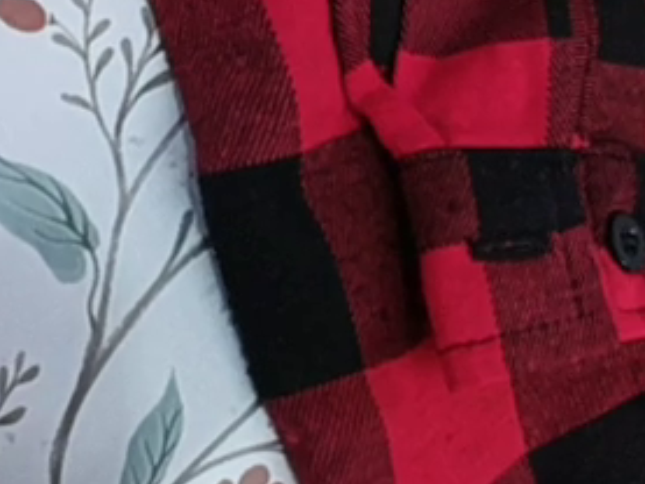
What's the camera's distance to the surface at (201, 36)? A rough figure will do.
About 13 centimeters.
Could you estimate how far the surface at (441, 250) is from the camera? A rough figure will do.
About 13 centimeters.
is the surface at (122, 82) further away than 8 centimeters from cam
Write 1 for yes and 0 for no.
1
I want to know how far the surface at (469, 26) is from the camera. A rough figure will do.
About 14 centimeters.
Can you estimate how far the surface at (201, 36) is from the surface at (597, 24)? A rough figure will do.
About 8 centimeters.
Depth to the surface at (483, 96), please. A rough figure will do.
About 14 centimeters.
